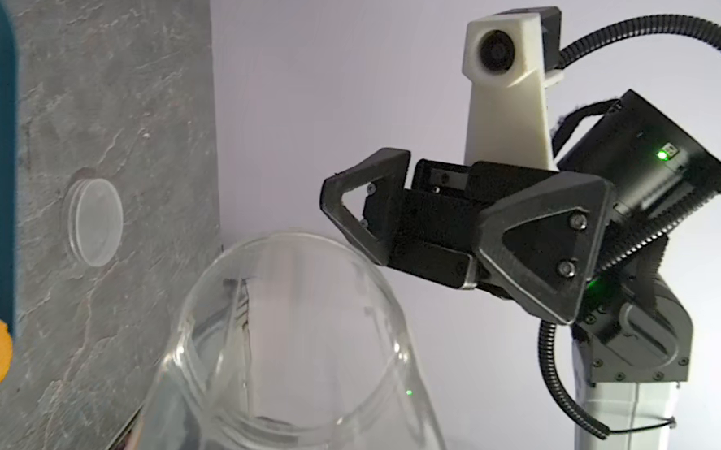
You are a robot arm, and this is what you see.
need distance the surface at (506, 210) to the surface at (558, 258)
Roughly is fine. Answer: 4 cm
depth from camera for the surface at (623, 138)
Roughly is fine. Answer: 32 cm
Which one's further back, the surface at (362, 77) or the surface at (506, 210)? Answer: the surface at (362, 77)
Please report how much more distance separates the camera from the surface at (288, 55) than from the surface at (558, 258). Roughly is fine. Answer: 44 cm
Determine the distance from the surface at (288, 55) to the surface at (362, 77). Roughly is fine. Answer: 10 cm
Which is nearer to us in this shot, the surface at (358, 183) or the surface at (106, 234)? Answer: the surface at (358, 183)
